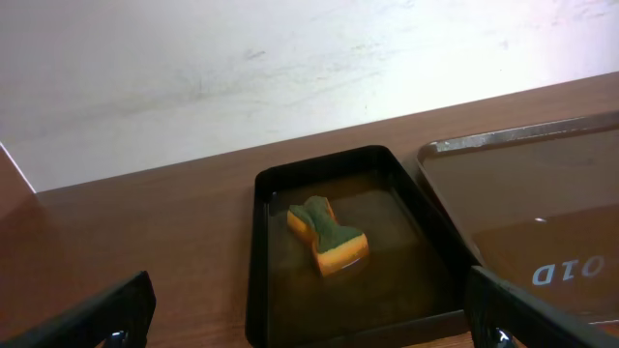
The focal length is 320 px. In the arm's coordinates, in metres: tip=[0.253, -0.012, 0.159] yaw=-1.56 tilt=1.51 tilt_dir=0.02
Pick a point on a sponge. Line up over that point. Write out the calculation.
Sponge: pixel (336, 242)
Where the gripper would land: below the picture
Error right in the picture ≈ 0.001 m
Error up in the picture ≈ 0.176 m
Picture right, in the arm's axes = (cos(yaw), sin(yaw)) = (cos(-1.56), sin(-1.56)) = (0.011, -1.000)
Picture up, in the arm's axes = (-sin(yaw), cos(yaw)) = (1.000, 0.011)
Move = error right * picture right + error up * picture up = 0.001 * (0.011, -1.000) + 0.176 * (1.000, 0.011) = (0.176, 0.001) m
Goal = tip + move = (0.253, -0.012) + (0.176, 0.001) = (0.429, -0.011) m
Distance to move = sqrt(0.176^2 + 0.001^2) = 0.176 m
Lined up before the move (within 0.02 m)? 0.176 >= 0.02, so no
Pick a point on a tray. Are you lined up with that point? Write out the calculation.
Tray: pixel (385, 304)
Where the gripper would land: below the picture
Error right in the picture ≈ 0.037 m
Error up in the picture ≈ 0.116 m
Picture right, in the arm's axes = (cos(yaw), sin(yaw)) = (cos(-1.56), sin(-1.56)) = (0.011, -1.000)
Picture up, in the arm's axes = (-sin(yaw), cos(yaw)) = (1.000, 0.011)
Move = error right * picture right + error up * picture up = 0.037 * (0.011, -1.000) + 0.116 * (1.000, 0.011) = (0.116, -0.036) m
Goal = tip + move = (0.253, -0.012) + (0.116, -0.036) = (0.369, -0.048) m
Distance to move = sqrt(0.116^2 + (-0.036)^2) = 0.121 m
Lined up (within 0.02 m)? 0.121 >= 0.02, so no
